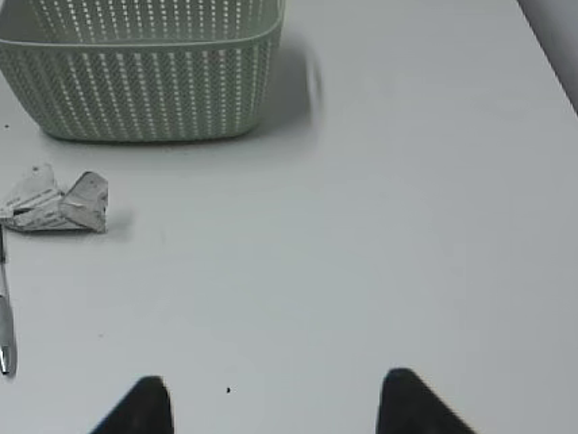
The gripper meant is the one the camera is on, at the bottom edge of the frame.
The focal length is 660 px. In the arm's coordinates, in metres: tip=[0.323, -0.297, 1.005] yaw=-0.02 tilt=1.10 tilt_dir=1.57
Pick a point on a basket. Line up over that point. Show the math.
Basket: pixel (133, 58)
Going straight down, the gripper lands: below the image
Offset right in the image ~ -0.094 m
Offset up in the image ~ 0.328 m
Image right, in the arm's axes = (cos(yaw), sin(yaw)) = (cos(-0.02), sin(-0.02)) = (1.000, -0.020)
Image up, in the arm's axes = (-sin(yaw), cos(yaw)) = (0.020, 1.000)
Move = offset right * image right + offset up * image up = -0.094 * (1.000, -0.020) + 0.328 * (0.020, 1.000) = (-0.087, 0.330) m
Goal = tip + move = (0.323, -0.297) + (-0.087, 0.330) = (0.236, 0.033) m
Distance to move = sqrt((-0.087)**2 + 0.330**2) = 0.341 m
Lined up to begin with (within 0.02 m)? 0.341 >= 0.02, so no
